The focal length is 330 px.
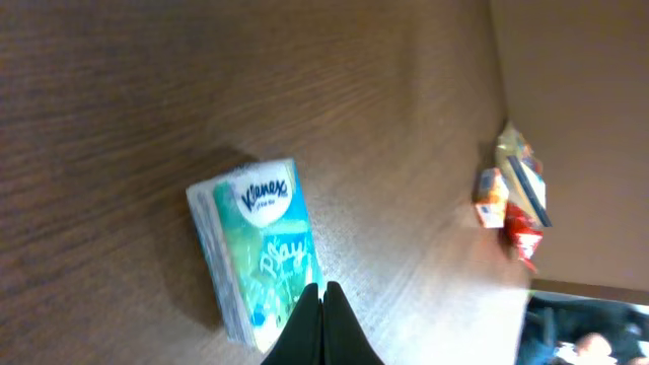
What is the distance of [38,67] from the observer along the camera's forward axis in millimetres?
111

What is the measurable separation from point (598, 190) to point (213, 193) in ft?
2.563

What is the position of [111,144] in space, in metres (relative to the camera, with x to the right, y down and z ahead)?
(-0.083, -0.015, 0.126)

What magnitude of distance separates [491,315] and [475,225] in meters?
0.155

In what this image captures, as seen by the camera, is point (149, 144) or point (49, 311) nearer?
point (49, 311)

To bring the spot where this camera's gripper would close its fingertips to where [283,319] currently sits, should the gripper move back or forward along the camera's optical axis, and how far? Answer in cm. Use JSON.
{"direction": "forward", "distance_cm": 5.1}

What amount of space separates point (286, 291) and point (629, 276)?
33.25 inches

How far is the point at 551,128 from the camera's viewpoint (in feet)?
2.140

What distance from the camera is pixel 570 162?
0.657 m

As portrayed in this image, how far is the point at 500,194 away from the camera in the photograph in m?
0.475

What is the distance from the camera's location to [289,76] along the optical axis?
0.662ft

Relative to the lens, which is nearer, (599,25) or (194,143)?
(194,143)

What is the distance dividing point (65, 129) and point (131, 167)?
0.025m

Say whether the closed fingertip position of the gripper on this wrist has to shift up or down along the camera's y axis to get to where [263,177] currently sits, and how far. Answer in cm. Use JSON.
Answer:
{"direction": "up", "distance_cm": 3.6}

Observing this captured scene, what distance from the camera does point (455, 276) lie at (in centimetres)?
39.6

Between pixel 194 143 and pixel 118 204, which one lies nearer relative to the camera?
pixel 118 204

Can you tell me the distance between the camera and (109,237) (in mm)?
124

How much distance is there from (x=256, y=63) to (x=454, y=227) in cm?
31.9

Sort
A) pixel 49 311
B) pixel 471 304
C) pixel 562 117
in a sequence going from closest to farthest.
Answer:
1. pixel 49 311
2. pixel 471 304
3. pixel 562 117

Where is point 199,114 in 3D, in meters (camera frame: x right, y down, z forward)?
(-0.059, -0.033, 0.155)

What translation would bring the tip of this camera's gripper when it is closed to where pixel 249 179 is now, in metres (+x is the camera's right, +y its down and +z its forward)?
(-0.031, -0.035, 0.045)

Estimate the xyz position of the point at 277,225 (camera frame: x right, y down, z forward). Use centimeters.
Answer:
(-2.2, 1.9, 14.9)

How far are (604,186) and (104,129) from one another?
815 mm

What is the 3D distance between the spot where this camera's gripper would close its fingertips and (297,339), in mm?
33

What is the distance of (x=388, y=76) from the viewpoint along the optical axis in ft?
0.977

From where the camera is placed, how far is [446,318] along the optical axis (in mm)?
366

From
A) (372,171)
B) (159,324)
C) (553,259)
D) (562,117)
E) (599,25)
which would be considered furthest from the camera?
(553,259)
